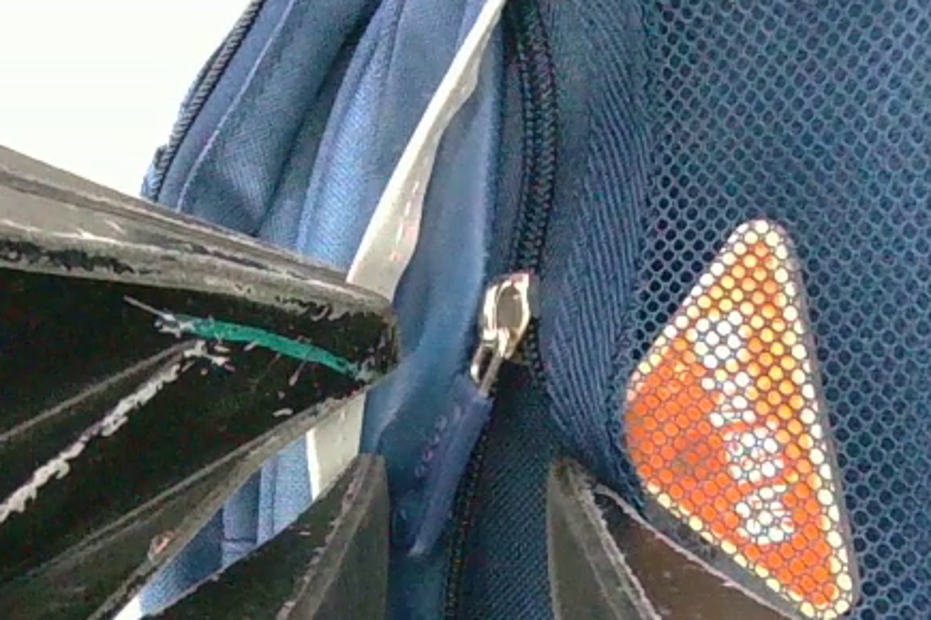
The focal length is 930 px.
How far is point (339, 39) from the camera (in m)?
0.185
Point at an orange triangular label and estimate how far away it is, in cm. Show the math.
Location: (743, 417)
Edges: (630, 452), (819, 415)
Apparent size = sqrt((819 - 630)^2 + (452 - 415)^2) = 193 px
True size ≈ 2.6 cm
Distance from the camera = focal length * true size / apparent size = 930 * 2.6 / 193 = 12.5 cm
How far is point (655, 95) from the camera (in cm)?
13.4
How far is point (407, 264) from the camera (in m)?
0.152
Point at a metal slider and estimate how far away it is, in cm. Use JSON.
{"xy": [504, 319], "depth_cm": 14.5}
